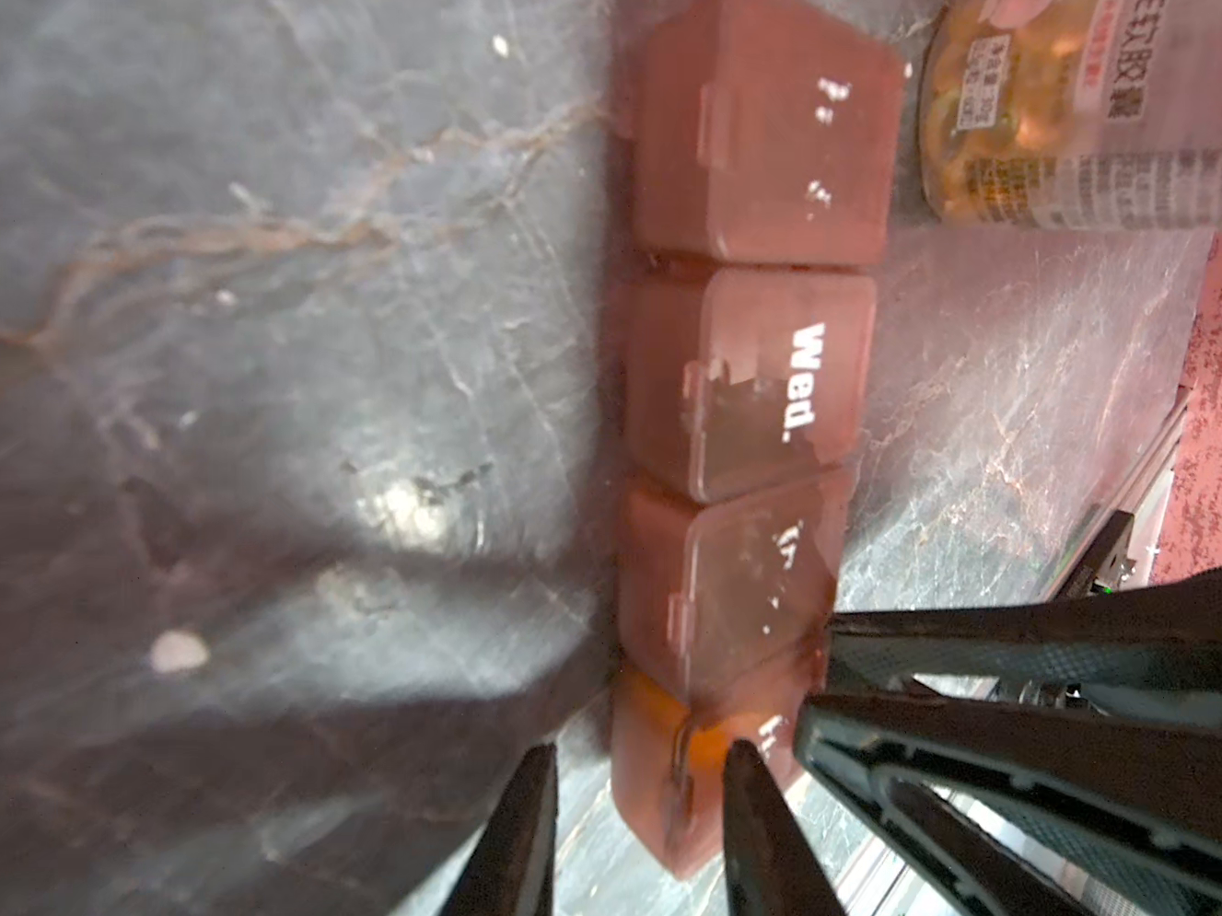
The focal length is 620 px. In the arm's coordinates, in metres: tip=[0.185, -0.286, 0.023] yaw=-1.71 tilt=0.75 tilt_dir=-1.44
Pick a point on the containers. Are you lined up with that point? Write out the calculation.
Containers: pixel (759, 117)
Spot straight below the gripper: (635, 785)
Error right in the image ≈ 0.013 m
Error up in the image ≈ 0.088 m
Image right, in the arm's axes = (cos(yaw), sin(yaw)) = (cos(-1.71), sin(-1.71)) = (-0.139, -0.990)
Image up, in the arm's axes = (-sin(yaw), cos(yaw)) = (0.990, -0.139)
Move = error right × image right + error up × image up = 0.013 × (-0.139, -0.990) + 0.088 × (0.990, -0.139) = (0.085, -0.025) m
Target = tip + move = (0.185, -0.286) + (0.085, -0.025) = (0.270, -0.311) m
Distance to move = √(0.085² + (-0.025)²) = 0.089 m
Lined up (within 0.02 m)? 0.089 ≥ 0.02, so no
